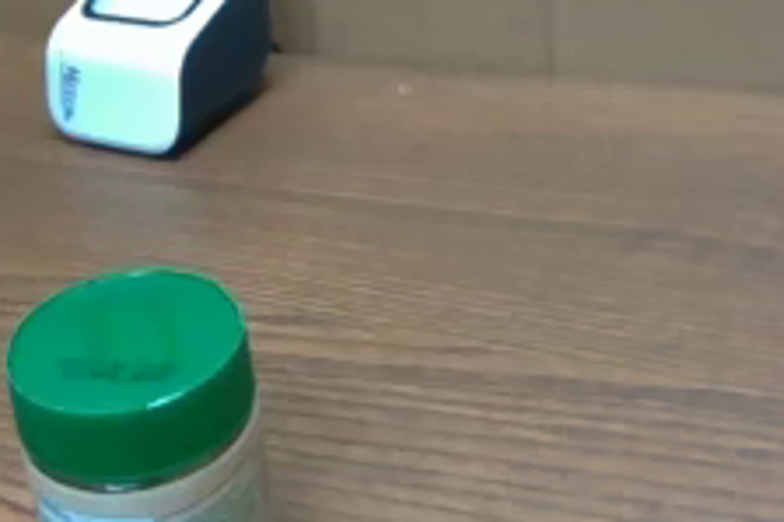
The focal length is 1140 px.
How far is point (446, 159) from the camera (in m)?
0.564
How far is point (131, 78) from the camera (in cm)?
58.9
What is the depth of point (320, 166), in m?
0.575
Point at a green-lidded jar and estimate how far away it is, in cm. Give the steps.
Position in the image: (127, 352)
Edges: (28, 475), (260, 436)
Apparent size = √((260 - 28)² + (475 - 436)²) = 235 px
Actual size ≈ 6.2 cm
Distance from the camera = focal length × actual size / apparent size = 1140 × 6.2 / 235 = 30.1 cm
